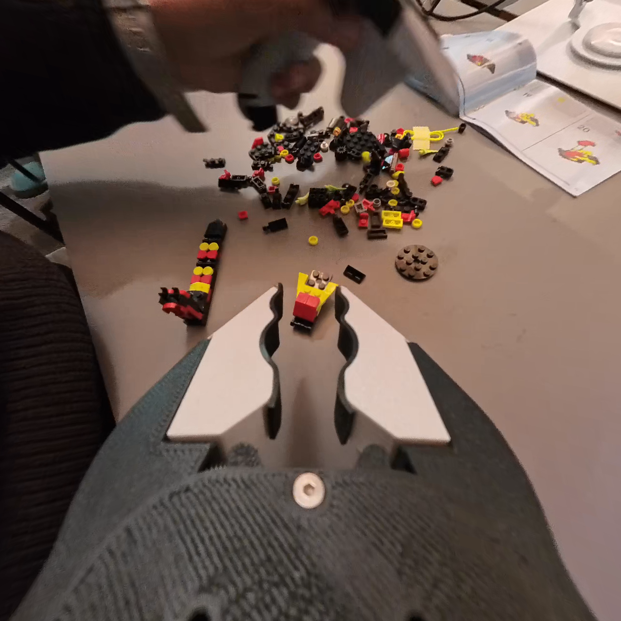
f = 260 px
1. Tell me how far it is between the small red-and-yellow assembly near (310,297) and the grey table near (504,319). Use a full sentence.
Going straight from the small red-and-yellow assembly near (310,297) to the grey table near (504,319) covers 13.8 centimetres.
2. From the camera's point of view, is the grey table near (504,319) or point (395,345) farther away? Use a full sentence.
Of point (395,345) and the grey table near (504,319), the one sitting further away is the grey table near (504,319).
3. For point (468,16) and the small red-and-yellow assembly near (310,297), which is farther from the camera? Use a full sentence.
Of point (468,16) and the small red-and-yellow assembly near (310,297), the more remote from the camera is point (468,16).
